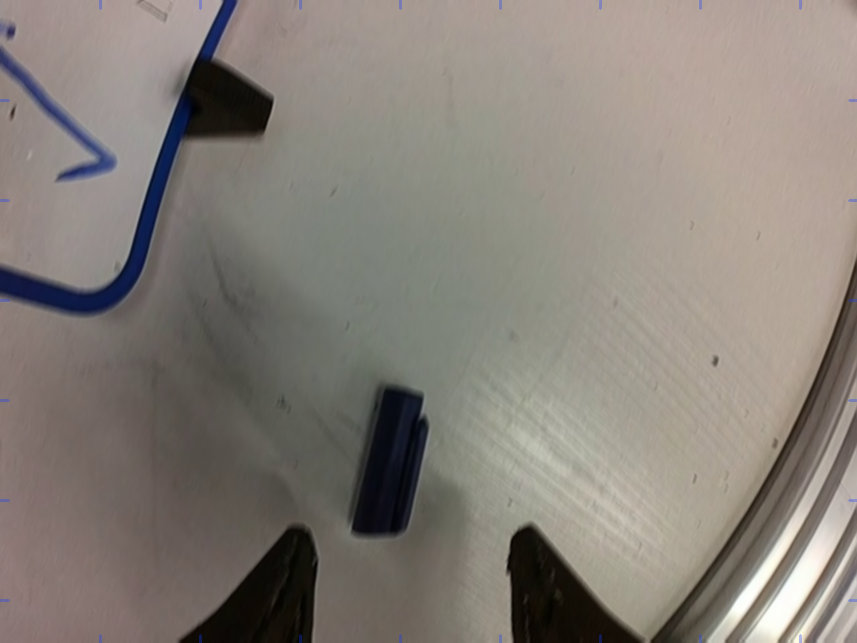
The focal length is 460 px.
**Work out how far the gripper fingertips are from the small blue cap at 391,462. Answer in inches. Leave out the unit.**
1.0

